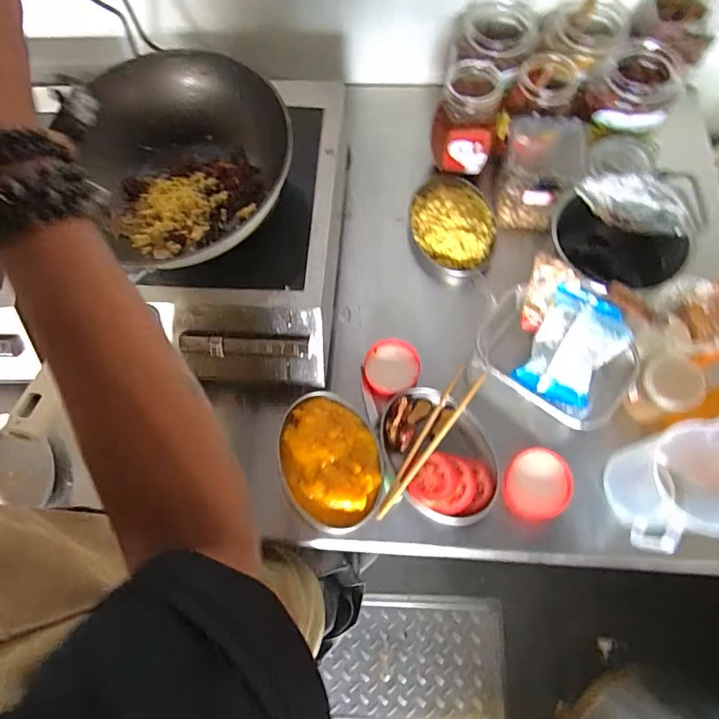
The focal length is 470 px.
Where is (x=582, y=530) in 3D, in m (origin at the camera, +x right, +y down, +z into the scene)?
(0.295, 0.226, 0.619)

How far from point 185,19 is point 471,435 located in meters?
0.809

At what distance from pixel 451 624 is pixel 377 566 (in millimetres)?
255

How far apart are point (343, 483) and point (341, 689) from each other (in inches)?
38.84

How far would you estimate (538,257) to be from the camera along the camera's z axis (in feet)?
2.002

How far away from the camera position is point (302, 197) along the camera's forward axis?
68.6 cm

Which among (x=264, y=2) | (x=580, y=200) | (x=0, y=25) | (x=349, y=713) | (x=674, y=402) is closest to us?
(x=0, y=25)

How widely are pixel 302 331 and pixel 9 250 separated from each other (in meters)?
0.386

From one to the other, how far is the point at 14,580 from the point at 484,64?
0.787m

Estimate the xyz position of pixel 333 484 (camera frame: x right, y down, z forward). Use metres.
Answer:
(-0.034, 0.161, 0.602)

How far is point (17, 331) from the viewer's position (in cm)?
61.1

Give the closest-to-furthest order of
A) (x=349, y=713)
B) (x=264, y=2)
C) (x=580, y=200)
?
(x=580, y=200)
(x=264, y=2)
(x=349, y=713)

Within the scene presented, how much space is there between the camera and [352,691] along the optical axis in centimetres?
125.6

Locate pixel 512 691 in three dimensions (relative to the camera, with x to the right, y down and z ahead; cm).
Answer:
(42.1, 91.5, 129.3)

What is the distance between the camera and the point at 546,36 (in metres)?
0.746

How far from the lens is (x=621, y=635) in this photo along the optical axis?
1259mm

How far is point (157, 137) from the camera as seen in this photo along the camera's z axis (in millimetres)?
648

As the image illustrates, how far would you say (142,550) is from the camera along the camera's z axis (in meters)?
0.246

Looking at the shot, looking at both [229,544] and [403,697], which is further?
[403,697]

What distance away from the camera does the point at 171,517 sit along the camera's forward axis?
0.248 metres

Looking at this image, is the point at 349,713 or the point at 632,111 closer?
the point at 632,111

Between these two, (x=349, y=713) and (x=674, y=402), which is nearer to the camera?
(x=674, y=402)

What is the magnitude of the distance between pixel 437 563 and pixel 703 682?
64.9 cm
